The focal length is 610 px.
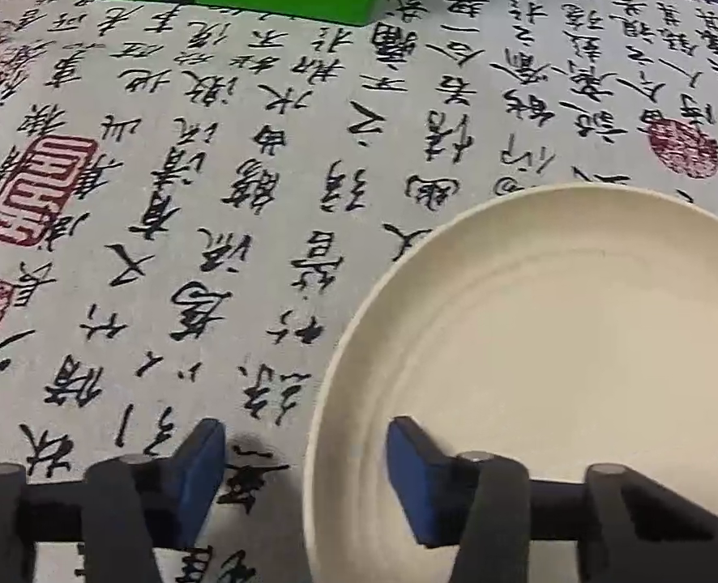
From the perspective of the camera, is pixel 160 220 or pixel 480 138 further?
pixel 480 138

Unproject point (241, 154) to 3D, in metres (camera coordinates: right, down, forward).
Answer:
(-0.046, -0.055, 0.235)

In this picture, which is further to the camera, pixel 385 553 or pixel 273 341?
pixel 273 341

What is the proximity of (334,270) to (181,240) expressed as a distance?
2.24 inches

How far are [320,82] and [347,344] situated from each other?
0.465 ft

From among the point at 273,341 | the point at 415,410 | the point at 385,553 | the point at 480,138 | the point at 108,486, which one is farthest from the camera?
the point at 480,138

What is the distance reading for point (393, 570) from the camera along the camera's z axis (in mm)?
149

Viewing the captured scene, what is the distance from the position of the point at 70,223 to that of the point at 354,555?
0.161m

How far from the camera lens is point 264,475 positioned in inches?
6.85

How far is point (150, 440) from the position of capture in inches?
6.95

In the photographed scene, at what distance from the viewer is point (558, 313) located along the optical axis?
197 millimetres

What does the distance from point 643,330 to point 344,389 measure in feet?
0.363

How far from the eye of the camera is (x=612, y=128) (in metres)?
0.254

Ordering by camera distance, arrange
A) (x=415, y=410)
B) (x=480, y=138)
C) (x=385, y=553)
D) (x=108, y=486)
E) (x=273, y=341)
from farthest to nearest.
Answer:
(x=480, y=138), (x=273, y=341), (x=415, y=410), (x=385, y=553), (x=108, y=486)

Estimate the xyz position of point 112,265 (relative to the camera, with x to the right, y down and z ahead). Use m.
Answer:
(-0.089, -0.009, 0.207)

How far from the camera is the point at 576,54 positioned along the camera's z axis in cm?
28.2

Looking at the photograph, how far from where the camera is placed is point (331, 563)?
13.9cm

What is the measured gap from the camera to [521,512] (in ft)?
0.286

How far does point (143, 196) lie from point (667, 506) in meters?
0.206

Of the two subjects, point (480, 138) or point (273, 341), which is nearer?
point (273, 341)

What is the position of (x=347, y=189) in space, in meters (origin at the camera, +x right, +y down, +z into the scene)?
(-0.004, -0.039, 0.228)

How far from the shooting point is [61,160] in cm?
23.1
